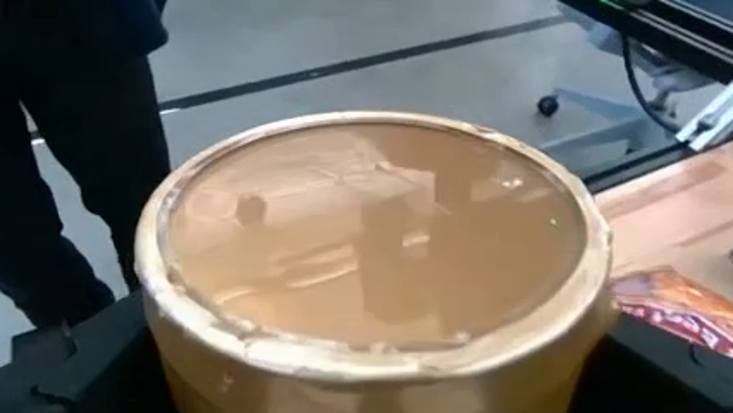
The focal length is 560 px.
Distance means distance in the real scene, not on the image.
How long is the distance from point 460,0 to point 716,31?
2219mm

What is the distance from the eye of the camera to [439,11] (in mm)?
2529

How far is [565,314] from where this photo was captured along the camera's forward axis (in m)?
0.068

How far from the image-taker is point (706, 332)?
0.245 metres

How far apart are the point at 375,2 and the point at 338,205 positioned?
103.01 inches

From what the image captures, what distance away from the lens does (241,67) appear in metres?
2.009

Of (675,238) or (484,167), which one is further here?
(675,238)

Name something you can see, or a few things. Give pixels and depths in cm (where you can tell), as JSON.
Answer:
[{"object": "person", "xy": [14, 74], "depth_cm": 53.5}, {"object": "gold lid", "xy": [370, 257]}]

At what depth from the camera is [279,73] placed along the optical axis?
2.006 metres

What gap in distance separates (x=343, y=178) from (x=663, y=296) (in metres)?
0.220

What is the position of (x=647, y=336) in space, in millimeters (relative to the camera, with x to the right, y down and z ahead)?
(37, 17, 79)

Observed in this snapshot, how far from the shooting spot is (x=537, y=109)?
6.544 ft

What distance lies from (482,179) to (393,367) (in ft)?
0.138

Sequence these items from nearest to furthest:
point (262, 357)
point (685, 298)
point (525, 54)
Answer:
point (262, 357), point (685, 298), point (525, 54)

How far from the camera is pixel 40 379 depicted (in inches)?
2.33

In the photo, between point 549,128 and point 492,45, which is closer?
point 549,128

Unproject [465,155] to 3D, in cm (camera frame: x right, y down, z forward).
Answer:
(1.7, -0.9, 9.7)

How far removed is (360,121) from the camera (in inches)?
4.14
